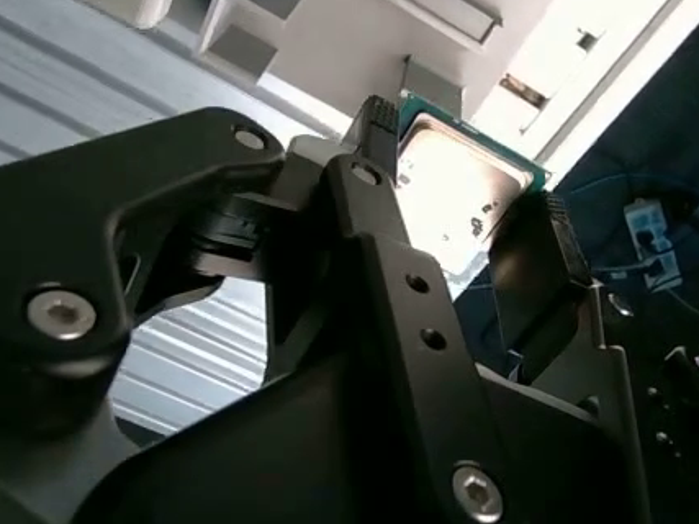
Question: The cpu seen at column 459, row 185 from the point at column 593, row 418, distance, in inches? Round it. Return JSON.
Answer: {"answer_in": 3}

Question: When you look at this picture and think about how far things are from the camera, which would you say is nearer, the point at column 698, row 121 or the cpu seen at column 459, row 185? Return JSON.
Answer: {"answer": "cpu seen at column 459, row 185"}

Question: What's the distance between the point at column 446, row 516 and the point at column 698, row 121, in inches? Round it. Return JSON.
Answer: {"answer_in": 52}

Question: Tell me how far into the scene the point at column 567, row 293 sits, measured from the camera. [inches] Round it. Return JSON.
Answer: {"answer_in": 5}

